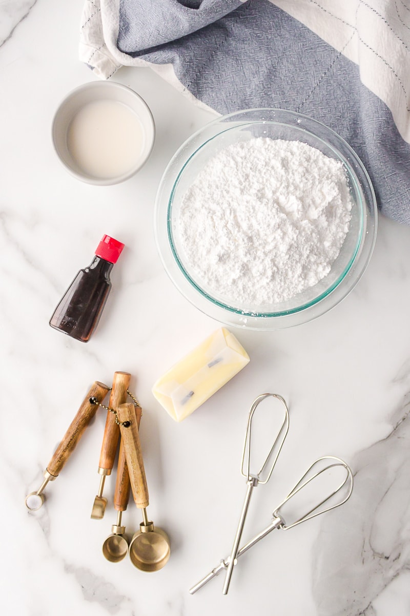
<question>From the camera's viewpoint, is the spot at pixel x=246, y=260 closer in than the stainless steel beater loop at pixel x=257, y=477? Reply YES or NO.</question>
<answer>YES</answer>
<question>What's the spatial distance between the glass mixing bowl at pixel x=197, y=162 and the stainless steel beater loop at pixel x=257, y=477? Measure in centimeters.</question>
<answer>28.1 centimeters</answer>
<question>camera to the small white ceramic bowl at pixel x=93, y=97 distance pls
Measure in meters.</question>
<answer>0.484 meters</answer>
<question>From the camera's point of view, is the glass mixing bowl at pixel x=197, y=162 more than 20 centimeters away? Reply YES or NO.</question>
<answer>YES</answer>
